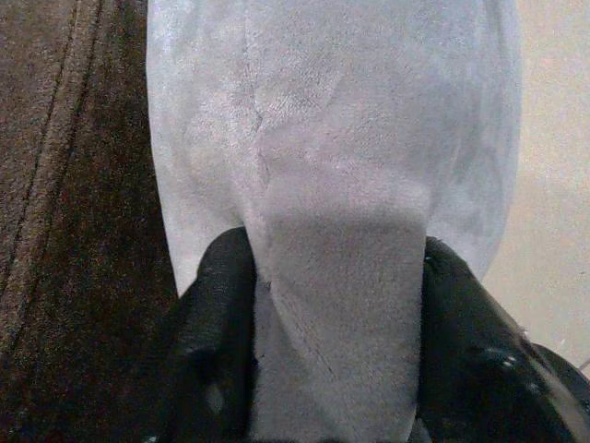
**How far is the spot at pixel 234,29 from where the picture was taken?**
0.082 metres or so.

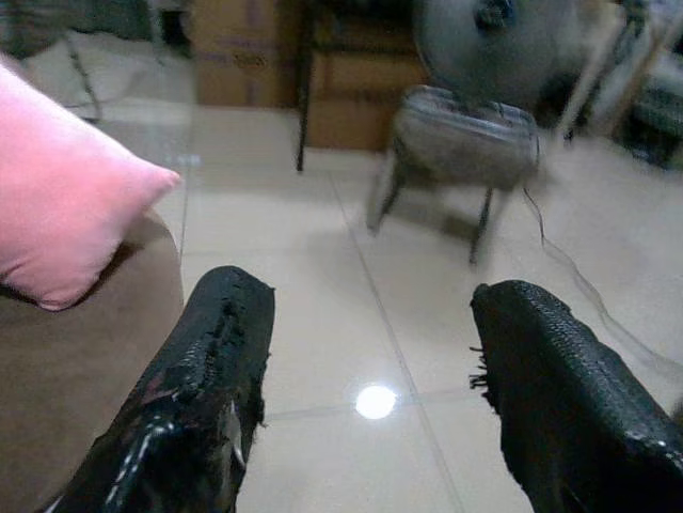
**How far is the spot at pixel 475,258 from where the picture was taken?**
1.399 metres or so.

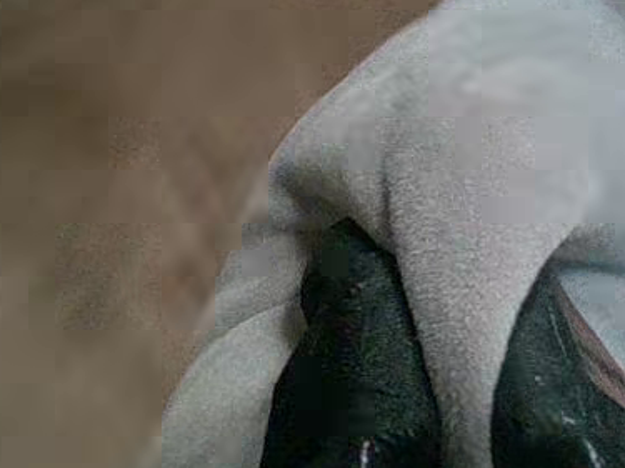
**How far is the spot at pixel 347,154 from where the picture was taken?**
0.086 metres or so.

